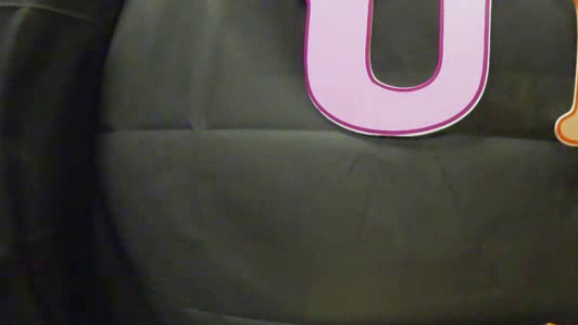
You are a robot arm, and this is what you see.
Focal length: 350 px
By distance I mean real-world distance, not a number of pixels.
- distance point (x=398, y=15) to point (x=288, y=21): 170mm
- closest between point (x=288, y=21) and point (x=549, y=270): point (x=549, y=270)
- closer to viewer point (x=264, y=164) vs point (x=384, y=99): point (x=384, y=99)
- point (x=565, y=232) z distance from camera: 355mm
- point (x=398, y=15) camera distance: 426mm
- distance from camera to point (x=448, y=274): 431mm
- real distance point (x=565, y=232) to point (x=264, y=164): 461mm
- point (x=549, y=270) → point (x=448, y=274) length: 156mm
